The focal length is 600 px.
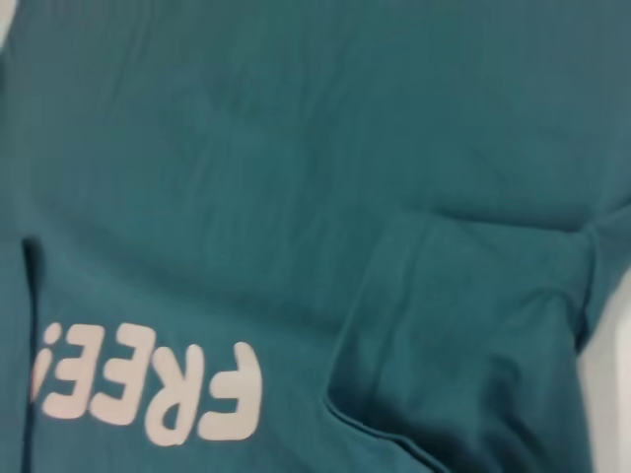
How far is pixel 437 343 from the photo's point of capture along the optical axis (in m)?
0.25

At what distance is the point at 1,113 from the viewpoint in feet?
1.65

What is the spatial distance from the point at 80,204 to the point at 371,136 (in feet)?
0.70

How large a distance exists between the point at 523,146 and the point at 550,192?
0.03m

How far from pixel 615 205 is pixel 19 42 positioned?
514 mm

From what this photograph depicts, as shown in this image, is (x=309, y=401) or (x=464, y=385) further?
(x=309, y=401)

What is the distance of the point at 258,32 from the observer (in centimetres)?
38.3

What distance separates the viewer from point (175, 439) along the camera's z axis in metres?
0.30

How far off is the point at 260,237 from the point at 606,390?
178 millimetres

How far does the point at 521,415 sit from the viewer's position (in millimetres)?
223

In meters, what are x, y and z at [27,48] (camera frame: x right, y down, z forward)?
(-0.256, -0.165, 0.524)

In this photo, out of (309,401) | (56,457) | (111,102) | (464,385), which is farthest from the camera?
(111,102)

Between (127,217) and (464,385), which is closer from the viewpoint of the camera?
(464,385)

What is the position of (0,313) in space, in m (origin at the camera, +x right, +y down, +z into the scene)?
(-0.213, 0.050, 0.400)

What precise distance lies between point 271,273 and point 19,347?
0.614 feet

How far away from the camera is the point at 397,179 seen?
11.44 inches

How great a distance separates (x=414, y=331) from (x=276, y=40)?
21.0 centimetres

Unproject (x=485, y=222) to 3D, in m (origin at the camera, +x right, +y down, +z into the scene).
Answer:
(0.071, -0.007, 0.261)

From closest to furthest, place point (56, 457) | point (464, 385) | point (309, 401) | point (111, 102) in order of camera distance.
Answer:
point (464, 385) → point (309, 401) → point (56, 457) → point (111, 102)

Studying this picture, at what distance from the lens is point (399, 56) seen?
0.32 metres

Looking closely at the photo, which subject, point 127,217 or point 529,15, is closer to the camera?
point 529,15

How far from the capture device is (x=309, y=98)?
0.34m

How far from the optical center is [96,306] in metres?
0.36
